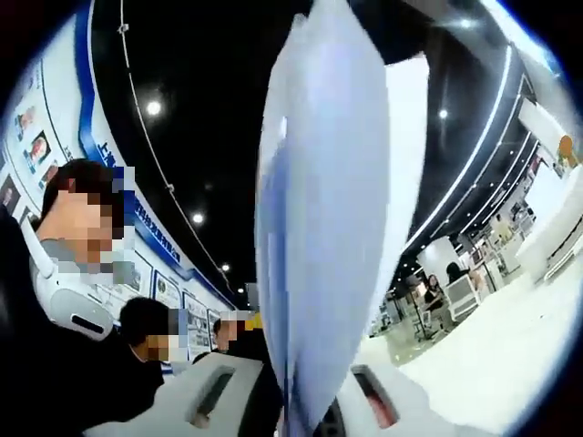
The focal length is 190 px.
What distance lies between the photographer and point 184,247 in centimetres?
274.7

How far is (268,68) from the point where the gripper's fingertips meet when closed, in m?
2.023

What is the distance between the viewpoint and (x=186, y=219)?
2.611 metres

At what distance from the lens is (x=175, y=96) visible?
4.509 ft

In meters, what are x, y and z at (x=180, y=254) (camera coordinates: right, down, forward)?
(-1.707, 0.513, 2.564)

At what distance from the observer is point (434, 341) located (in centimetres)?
239.0

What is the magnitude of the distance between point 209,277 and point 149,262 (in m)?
2.156

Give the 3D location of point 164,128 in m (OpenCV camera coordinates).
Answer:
(-1.403, -1.016, 1.584)

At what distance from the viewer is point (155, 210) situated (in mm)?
1966

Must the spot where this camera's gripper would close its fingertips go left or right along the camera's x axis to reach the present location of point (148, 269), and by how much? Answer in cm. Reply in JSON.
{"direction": "left", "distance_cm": 154.2}

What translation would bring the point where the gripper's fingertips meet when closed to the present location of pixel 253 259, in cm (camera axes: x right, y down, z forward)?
(-80.3, 72.8, 373.1)

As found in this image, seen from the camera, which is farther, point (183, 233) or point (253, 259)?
point (253, 259)

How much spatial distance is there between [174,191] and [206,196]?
0.473 m

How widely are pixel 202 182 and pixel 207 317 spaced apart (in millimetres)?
2410

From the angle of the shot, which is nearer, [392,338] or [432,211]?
[432,211]

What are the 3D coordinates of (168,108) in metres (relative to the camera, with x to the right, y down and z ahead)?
(-1.297, -1.177, 1.436)

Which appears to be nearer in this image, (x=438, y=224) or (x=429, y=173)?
(x=429, y=173)

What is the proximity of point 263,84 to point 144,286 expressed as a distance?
7.709 feet

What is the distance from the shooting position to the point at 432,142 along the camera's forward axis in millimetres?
2434

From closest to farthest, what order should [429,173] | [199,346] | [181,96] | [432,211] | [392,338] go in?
[181,96] < [199,346] < [429,173] < [432,211] < [392,338]

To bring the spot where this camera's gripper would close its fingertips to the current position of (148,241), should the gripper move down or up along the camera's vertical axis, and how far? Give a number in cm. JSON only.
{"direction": "down", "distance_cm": 17.6}

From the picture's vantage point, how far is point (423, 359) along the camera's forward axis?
0.408 metres

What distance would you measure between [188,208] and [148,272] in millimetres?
1235

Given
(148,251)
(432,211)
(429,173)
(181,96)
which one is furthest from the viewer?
(432,211)

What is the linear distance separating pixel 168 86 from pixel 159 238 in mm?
1786

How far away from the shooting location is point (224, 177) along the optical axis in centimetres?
232.9

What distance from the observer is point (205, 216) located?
107.75 inches
